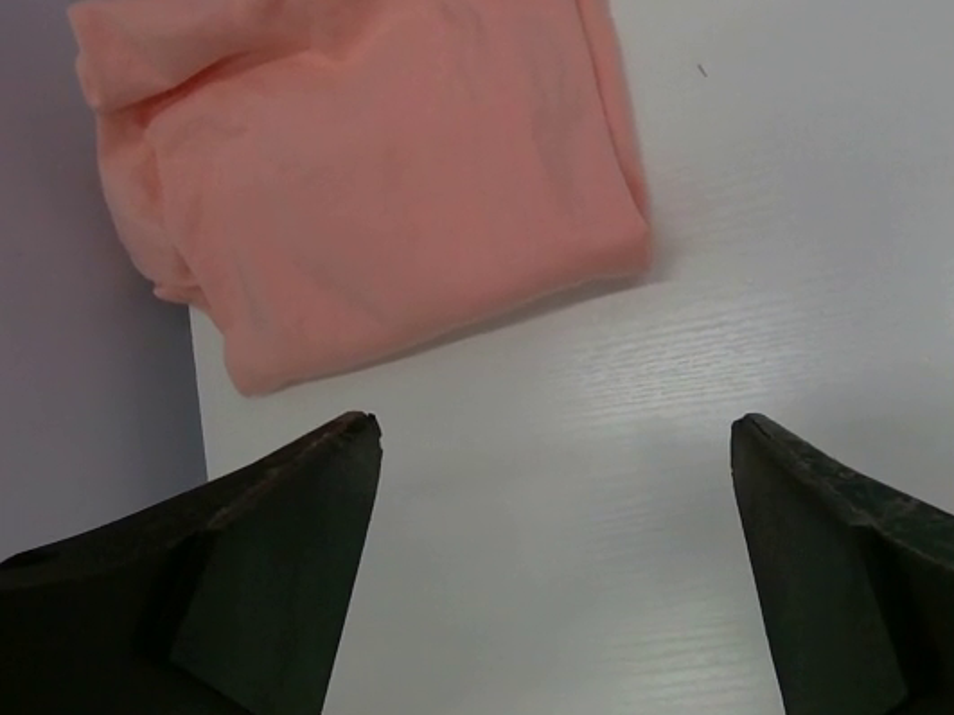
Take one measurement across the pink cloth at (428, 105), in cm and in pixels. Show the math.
Actual size ~ 24.7 cm
Endpoints: (100, 171), (620, 67)
Apparent size = sqrt((620 - 100)**2 + (171 - 67)**2) = 530 px
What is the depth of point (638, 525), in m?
0.291
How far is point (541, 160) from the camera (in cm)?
27.5
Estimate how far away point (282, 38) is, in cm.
30.2
